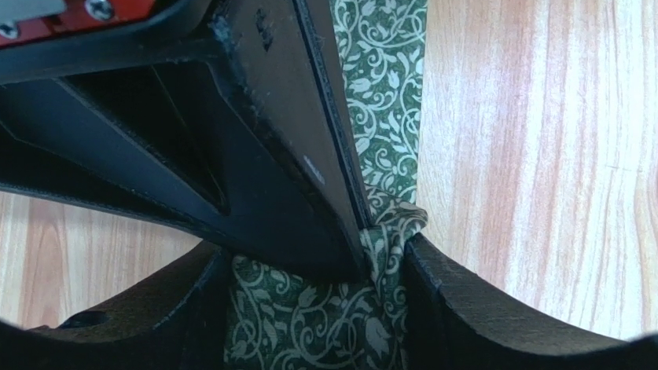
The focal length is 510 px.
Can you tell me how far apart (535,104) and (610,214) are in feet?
0.128

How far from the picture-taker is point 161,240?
6.30 inches

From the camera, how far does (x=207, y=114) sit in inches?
3.11

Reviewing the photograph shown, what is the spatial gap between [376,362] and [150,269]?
0.080 m

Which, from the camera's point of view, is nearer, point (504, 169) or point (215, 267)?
point (215, 267)

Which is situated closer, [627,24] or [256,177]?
[256,177]

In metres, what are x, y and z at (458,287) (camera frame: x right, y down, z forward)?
(0.023, 0.018, 0.093)

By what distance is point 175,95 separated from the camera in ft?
0.256

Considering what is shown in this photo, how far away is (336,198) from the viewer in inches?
3.84

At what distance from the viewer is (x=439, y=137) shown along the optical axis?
0.153 metres

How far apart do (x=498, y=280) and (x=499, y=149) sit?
3.9cm

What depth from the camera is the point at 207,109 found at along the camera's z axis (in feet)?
0.255

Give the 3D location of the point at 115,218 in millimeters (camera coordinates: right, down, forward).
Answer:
(-68, 11, 161)

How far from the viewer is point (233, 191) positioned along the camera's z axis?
3.71 inches

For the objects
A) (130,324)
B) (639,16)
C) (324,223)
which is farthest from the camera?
(639,16)

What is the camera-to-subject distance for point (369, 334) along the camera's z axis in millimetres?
121

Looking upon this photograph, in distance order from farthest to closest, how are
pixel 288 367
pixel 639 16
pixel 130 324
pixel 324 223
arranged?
pixel 639 16 > pixel 288 367 > pixel 324 223 > pixel 130 324

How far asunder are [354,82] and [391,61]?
12 mm

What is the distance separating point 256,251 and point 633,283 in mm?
112

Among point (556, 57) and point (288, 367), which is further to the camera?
point (556, 57)

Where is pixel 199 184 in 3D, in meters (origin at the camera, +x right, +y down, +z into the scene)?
(-0.023, 0.000, 0.089)

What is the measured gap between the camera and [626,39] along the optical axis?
0.489 feet
